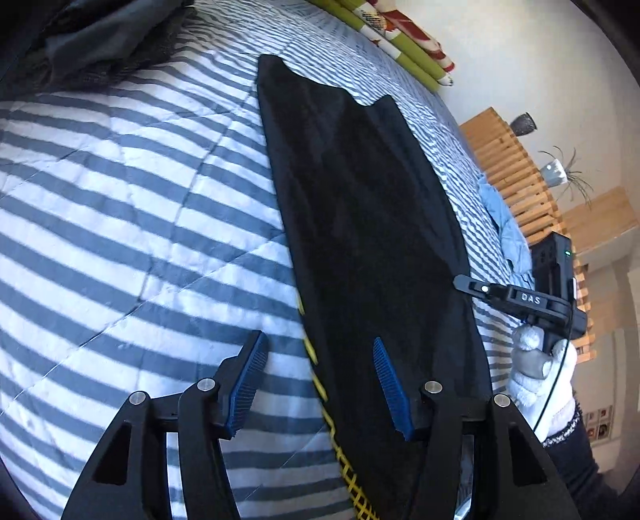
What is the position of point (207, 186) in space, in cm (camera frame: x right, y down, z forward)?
(-6.7, -5.0, 12.9)

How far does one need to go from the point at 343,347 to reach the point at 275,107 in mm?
202

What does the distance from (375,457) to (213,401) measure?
129mm

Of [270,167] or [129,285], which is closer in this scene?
[129,285]

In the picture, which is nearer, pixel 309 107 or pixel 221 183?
pixel 221 183

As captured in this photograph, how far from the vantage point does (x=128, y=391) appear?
0.076 metres

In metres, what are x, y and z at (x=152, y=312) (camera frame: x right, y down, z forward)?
(-0.078, 0.019, 0.095)

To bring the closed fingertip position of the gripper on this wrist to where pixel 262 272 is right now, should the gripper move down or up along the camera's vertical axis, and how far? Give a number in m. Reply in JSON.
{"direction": "up", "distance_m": 0.035}

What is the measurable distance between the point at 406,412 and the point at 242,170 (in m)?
0.159

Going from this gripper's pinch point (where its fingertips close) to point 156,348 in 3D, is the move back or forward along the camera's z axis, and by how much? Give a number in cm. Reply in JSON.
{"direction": "back", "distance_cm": 3.9}

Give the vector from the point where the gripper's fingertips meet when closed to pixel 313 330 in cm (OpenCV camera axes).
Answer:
(-0.4, 0.0, 1.3)

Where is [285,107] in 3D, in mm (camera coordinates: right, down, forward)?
(-33, -152, 191)

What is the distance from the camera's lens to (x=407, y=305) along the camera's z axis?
197 millimetres

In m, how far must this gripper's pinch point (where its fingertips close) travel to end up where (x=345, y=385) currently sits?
0.040

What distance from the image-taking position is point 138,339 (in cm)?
8.7

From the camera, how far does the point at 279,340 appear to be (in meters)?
0.131

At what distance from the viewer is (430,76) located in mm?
994

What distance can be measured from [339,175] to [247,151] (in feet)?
0.265

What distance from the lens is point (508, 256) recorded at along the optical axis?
557 millimetres

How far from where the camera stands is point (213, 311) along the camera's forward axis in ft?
0.374

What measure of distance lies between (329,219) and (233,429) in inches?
5.77

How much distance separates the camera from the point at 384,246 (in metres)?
0.201

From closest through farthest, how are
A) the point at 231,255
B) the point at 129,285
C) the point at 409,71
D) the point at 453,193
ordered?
the point at 129,285
the point at 231,255
the point at 453,193
the point at 409,71

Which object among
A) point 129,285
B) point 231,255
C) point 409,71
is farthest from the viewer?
point 409,71

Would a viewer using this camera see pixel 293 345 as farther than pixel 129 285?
Yes

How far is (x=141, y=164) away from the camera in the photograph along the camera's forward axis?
0.344 ft

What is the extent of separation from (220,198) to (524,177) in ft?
4.390
